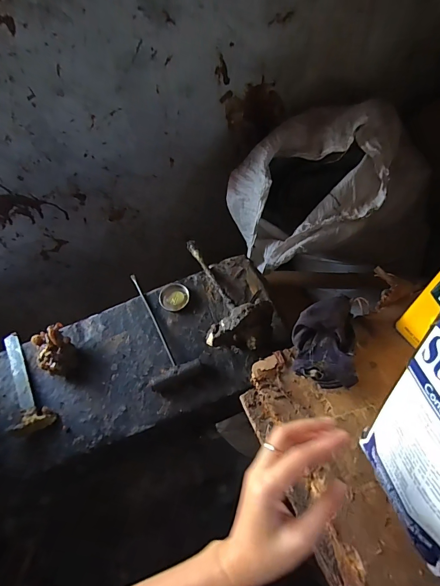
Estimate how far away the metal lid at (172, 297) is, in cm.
64.4
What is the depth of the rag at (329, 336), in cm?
49.8
